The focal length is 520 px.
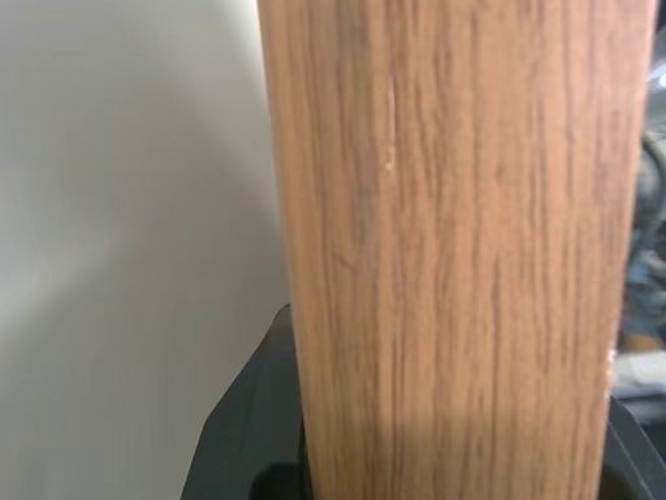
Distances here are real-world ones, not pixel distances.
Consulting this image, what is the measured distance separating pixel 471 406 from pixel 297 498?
0.023 m

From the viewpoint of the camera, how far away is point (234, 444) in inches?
2.38

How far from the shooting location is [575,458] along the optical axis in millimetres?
52

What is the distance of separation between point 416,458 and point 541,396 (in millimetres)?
14

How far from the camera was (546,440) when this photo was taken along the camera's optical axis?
51 mm

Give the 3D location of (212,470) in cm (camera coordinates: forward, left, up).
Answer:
(5.8, 1.4, -2.5)

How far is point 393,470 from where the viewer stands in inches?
2.06

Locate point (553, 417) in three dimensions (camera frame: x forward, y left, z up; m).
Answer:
(0.051, -0.023, -0.017)

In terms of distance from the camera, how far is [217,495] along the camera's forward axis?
0.056 m

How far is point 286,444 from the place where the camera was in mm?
59

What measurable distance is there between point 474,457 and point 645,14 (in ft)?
0.150

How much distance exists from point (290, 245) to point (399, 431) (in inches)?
0.86

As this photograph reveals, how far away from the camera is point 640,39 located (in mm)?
47

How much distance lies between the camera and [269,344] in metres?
0.075

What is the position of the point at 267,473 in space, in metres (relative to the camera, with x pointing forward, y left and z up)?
(0.057, 0.007, -0.025)

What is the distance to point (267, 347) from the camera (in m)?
0.075
